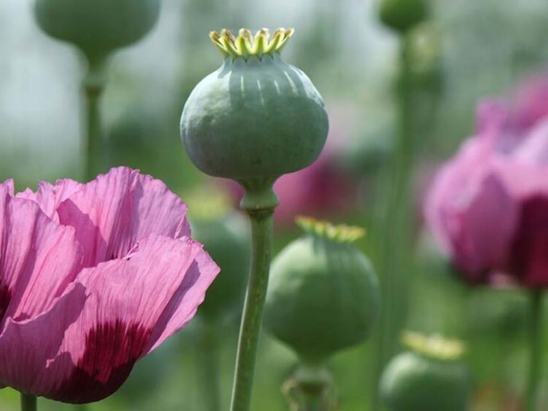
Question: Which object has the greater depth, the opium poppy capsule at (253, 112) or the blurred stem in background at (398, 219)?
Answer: blurred stem in background

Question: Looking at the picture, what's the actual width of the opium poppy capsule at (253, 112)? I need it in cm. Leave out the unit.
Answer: 4.1

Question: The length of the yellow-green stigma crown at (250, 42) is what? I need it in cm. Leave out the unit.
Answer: 2.2

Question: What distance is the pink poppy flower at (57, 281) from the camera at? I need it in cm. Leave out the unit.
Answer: 62.7

